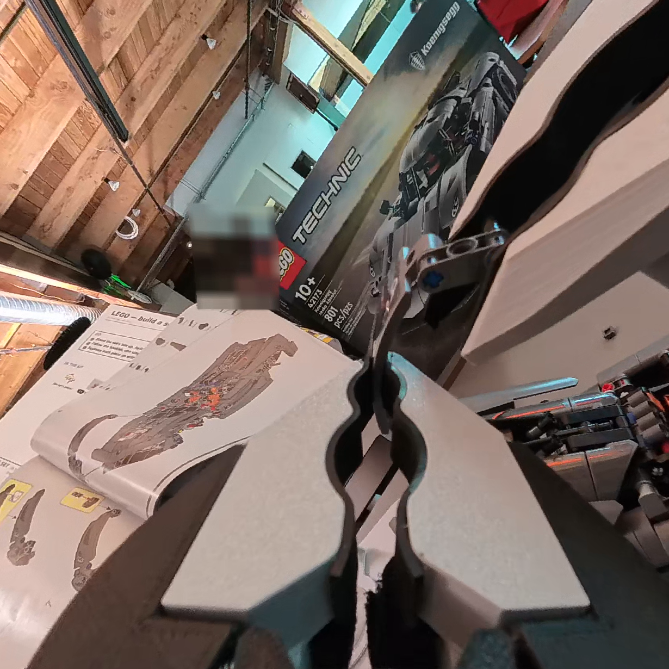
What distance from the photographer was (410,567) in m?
0.064

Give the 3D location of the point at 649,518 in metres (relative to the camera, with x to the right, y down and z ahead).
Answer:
(0.135, 0.079, 0.163)

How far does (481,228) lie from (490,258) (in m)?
0.015

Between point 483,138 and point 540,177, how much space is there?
0.487m

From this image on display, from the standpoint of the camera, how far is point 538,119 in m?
0.111

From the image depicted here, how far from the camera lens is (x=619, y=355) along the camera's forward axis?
0.998 ft

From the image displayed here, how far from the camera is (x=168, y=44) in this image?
18.539 feet

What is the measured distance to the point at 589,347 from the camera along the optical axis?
13.30 inches

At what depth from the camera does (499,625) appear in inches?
2.11

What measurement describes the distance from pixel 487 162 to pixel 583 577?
0.331ft

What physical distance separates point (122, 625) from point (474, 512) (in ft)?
0.187

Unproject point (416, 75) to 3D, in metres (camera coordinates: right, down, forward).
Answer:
(0.097, -0.275, 0.527)

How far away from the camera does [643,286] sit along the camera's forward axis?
0.331m

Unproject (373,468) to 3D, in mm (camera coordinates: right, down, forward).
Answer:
(55, 178, 547)

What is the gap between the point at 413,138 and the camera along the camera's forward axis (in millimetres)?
529

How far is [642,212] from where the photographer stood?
0.080 meters
